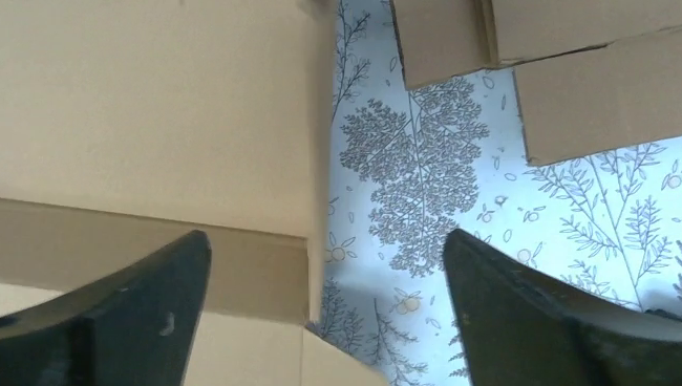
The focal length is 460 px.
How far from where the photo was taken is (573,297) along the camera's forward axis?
3.46 inches

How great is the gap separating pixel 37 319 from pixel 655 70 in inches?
11.67

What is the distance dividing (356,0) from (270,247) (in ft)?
0.512

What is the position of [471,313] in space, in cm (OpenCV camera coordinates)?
(3.6, 3.3, 12.6)

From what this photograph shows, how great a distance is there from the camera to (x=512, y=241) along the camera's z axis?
0.293 m

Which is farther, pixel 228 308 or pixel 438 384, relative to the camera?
pixel 438 384

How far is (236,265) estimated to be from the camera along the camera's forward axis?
0.871ft

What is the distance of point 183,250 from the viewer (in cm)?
12.5

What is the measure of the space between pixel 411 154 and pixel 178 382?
0.651ft

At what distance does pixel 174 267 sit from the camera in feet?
0.383

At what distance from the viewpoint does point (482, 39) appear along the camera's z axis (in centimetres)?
25.3

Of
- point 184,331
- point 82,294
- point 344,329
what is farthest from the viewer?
point 344,329

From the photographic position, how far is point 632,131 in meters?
0.256

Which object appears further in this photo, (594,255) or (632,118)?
(594,255)

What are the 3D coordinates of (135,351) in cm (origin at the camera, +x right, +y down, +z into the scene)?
(-4.3, 3.3, 9.5)

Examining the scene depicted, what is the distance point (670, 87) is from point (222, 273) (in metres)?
0.270

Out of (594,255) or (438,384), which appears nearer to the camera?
(594,255)

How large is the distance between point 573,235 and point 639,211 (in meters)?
0.041

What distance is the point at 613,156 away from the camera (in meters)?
0.273

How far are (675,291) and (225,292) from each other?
0.280 meters

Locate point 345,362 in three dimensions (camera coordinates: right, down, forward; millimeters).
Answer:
(2, 93, 253)

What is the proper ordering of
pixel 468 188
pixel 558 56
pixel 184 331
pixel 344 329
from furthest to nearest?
1. pixel 344 329
2. pixel 468 188
3. pixel 558 56
4. pixel 184 331

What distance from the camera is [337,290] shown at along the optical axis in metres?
0.314
